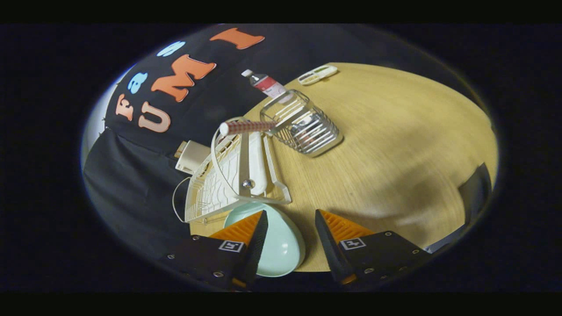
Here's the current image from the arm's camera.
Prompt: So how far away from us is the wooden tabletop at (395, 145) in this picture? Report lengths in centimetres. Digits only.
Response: 16.0

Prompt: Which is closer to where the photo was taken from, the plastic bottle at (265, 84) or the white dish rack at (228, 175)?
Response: plastic bottle

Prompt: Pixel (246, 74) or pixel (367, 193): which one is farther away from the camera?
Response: pixel (246, 74)

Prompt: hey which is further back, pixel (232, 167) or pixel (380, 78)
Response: pixel (232, 167)

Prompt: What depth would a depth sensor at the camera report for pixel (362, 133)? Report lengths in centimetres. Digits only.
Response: 20.1

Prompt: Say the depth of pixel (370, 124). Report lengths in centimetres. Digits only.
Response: 19.5

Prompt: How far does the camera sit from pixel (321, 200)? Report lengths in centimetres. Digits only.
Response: 21.4

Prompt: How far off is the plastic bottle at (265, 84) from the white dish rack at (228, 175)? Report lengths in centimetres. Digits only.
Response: 33.1

